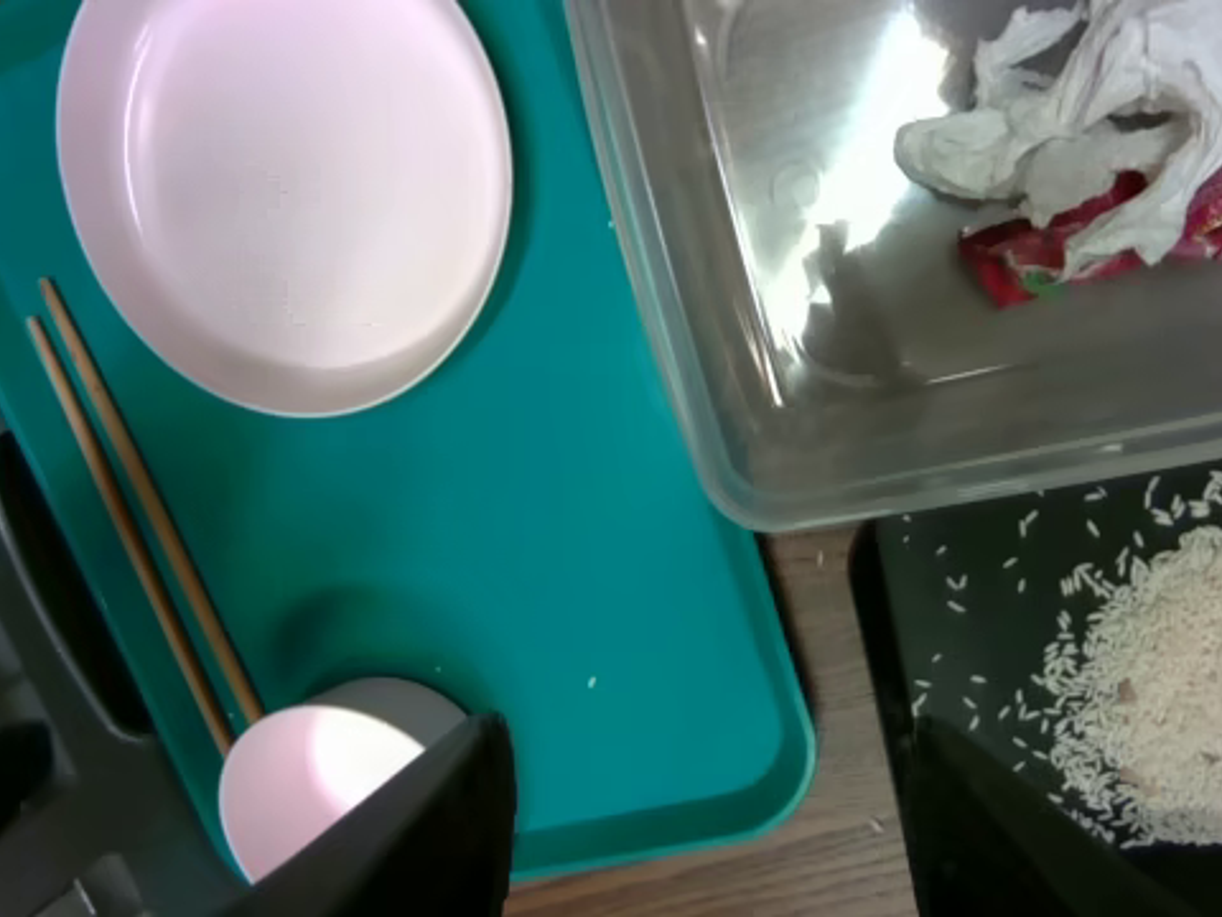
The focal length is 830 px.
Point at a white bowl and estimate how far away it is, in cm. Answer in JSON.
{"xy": [314, 760], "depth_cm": 37.1}
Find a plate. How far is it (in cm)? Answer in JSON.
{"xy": [286, 126], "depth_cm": 31.6}
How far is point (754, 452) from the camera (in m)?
0.30
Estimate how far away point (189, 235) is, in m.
0.33
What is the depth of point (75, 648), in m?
0.37
